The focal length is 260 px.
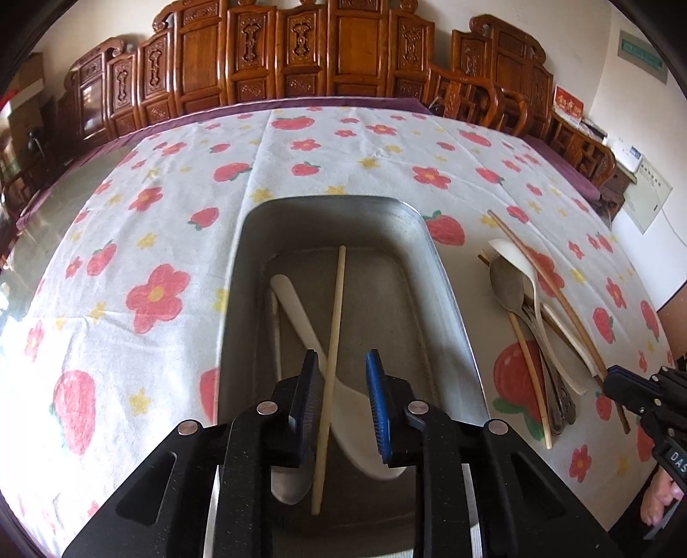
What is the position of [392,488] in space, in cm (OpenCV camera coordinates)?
(2.9, 11.6, 12.3)

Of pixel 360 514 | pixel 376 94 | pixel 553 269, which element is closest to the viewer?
pixel 360 514

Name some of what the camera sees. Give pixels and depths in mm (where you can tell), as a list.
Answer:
- metal tray (447, 275)
- pale chopstick (333, 344): 171 mm
- white spoon (301, 318): 176 mm
- metal spoon bowl (292, 485): 111 mm

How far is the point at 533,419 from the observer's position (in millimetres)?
144

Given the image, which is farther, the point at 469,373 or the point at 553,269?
the point at 553,269

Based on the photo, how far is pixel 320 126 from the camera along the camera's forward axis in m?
0.400

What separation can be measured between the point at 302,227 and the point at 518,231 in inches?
10.16

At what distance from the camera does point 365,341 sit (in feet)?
0.582

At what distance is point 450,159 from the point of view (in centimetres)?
35.8

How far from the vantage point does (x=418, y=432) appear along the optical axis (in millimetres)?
71

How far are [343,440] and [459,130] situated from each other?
2.016ft

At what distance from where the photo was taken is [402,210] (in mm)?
184

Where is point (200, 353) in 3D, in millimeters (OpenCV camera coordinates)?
(-100, 43, 163)

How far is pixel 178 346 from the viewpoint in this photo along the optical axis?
0.164m

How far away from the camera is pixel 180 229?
0.766 feet

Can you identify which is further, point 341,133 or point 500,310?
point 341,133

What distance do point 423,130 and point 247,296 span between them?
0.468 m

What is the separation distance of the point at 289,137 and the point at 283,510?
45.5 cm
